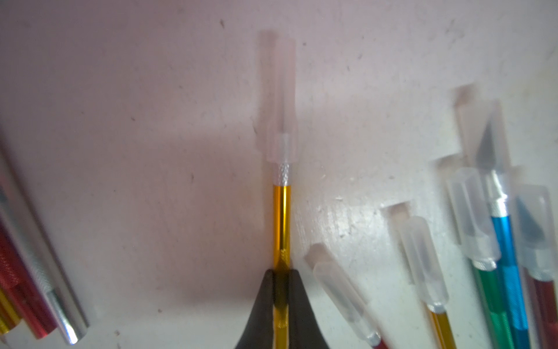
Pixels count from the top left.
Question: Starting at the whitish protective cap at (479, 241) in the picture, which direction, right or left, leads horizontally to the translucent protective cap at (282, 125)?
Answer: Left

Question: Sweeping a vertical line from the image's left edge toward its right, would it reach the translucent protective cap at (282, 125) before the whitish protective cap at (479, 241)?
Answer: Yes

